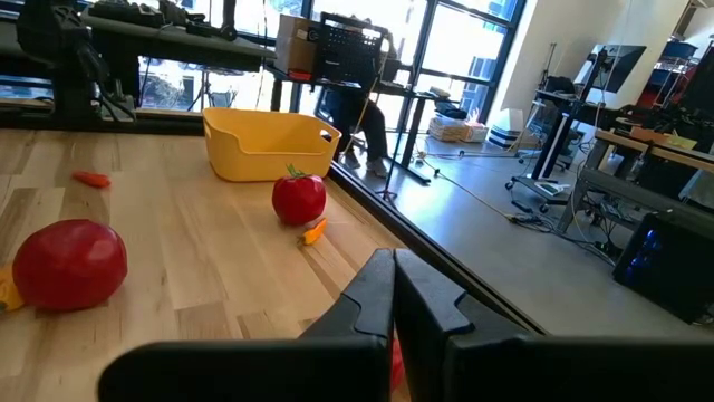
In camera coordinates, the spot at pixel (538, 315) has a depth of 1.9 metres.
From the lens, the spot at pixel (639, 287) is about 2.3 metres away.
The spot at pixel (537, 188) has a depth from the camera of 3.4 metres.
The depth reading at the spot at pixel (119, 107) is 0.6 metres.
